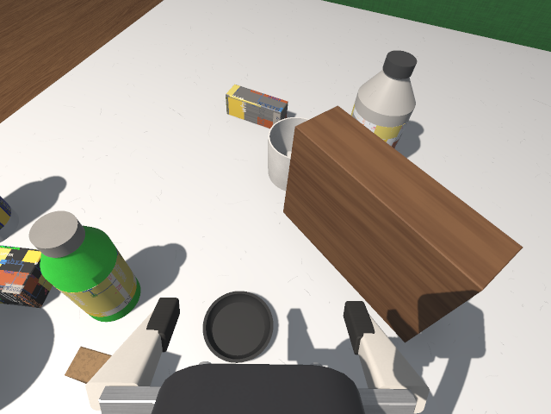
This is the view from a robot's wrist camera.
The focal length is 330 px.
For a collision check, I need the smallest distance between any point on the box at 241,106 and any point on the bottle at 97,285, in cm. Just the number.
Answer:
26.4
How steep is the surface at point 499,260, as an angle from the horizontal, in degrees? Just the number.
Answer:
0
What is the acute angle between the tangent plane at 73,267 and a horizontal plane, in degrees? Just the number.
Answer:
63
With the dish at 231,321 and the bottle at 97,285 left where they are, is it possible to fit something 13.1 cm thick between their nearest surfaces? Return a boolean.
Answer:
False
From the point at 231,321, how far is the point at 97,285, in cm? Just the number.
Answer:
12.1
